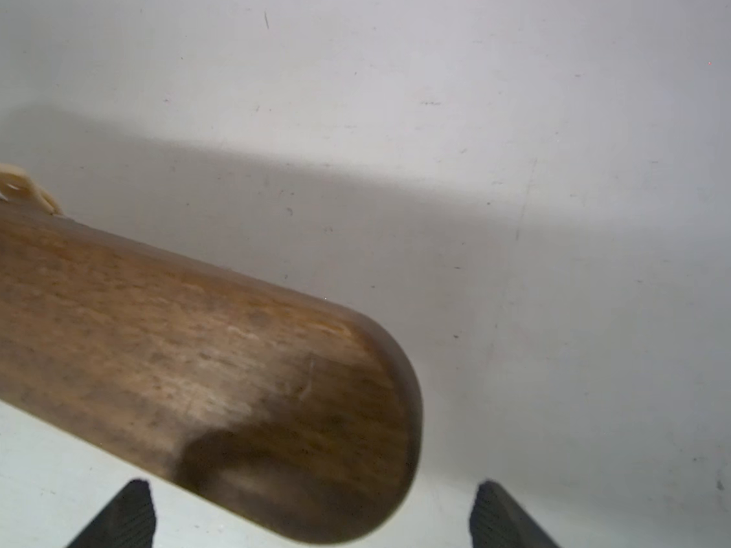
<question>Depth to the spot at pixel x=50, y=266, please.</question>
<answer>The depth is 0.107 m.</answer>
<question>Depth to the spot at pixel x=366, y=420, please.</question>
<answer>The depth is 0.095 m.</answer>
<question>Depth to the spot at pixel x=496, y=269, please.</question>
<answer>The depth is 0.183 m.</answer>
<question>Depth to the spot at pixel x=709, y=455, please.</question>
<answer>The depth is 0.167 m.</answer>
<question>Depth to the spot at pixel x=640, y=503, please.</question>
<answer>The depth is 0.165 m.</answer>
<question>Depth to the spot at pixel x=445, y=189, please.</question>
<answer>The depth is 0.191 m.</answer>
